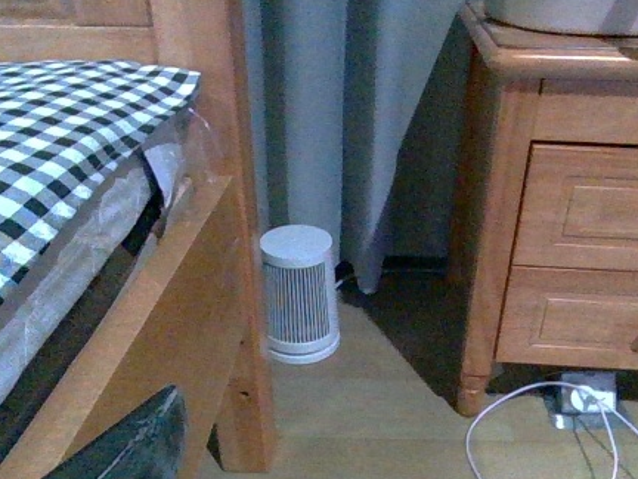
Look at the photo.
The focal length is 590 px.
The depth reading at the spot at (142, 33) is 0.484 metres.
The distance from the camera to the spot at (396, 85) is 0.909 metres.
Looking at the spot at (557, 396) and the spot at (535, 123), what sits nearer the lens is the spot at (535, 123).
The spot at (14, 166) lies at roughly 0.300 metres from the camera.
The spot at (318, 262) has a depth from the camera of 0.884 metres.
